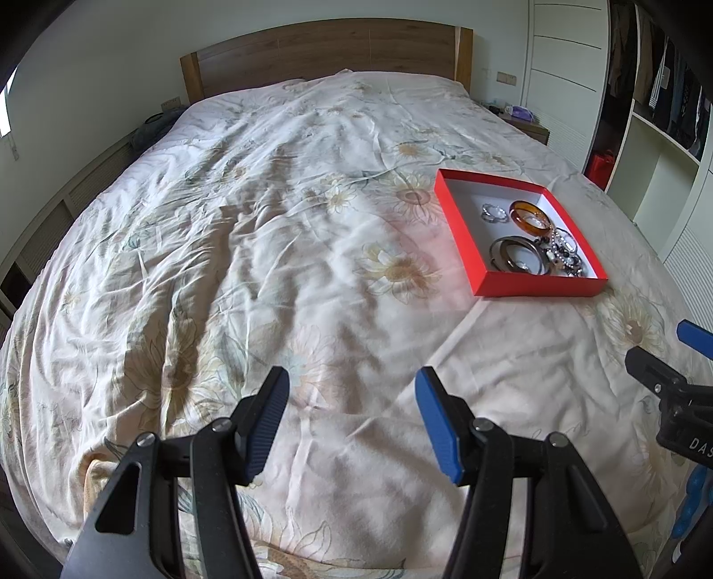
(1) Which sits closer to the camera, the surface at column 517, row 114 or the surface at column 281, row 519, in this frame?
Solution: the surface at column 281, row 519
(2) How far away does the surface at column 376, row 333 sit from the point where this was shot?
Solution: 25 cm
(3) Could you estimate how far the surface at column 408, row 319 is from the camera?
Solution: 25 cm
